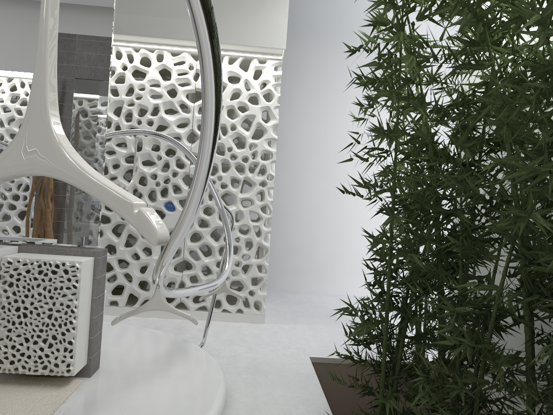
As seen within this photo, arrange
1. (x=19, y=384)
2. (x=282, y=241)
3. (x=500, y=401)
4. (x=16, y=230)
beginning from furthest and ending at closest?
(x=282, y=241)
(x=16, y=230)
(x=19, y=384)
(x=500, y=401)

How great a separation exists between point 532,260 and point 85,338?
2.66 meters

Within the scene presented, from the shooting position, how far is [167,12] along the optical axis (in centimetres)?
517

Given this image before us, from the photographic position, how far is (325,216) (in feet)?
26.1

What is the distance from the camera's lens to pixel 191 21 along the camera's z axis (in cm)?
111

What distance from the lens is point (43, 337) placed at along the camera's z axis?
2.92m

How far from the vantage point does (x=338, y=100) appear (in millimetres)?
7971

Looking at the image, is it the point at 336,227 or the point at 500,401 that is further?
the point at 336,227

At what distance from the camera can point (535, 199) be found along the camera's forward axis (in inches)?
82.9

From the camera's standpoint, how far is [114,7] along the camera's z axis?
131 inches

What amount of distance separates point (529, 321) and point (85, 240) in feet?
9.03

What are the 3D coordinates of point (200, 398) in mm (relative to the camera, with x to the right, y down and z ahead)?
(-474, 1192, 2990)

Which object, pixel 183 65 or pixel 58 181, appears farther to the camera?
pixel 183 65

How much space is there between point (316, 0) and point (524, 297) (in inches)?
271

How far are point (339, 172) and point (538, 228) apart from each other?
557 cm

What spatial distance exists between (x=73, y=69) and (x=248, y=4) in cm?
254

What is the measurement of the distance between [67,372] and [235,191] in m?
3.02

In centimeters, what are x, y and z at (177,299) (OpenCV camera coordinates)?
(-115, 107, 558)

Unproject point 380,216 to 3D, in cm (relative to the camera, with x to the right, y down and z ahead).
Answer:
(174, 16, 801)

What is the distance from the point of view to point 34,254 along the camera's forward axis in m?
3.12

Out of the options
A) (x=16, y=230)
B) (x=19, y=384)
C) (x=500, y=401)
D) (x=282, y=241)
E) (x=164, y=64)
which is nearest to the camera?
(x=500, y=401)

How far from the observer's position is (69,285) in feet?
9.62

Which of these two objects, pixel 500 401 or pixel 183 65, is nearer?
pixel 500 401
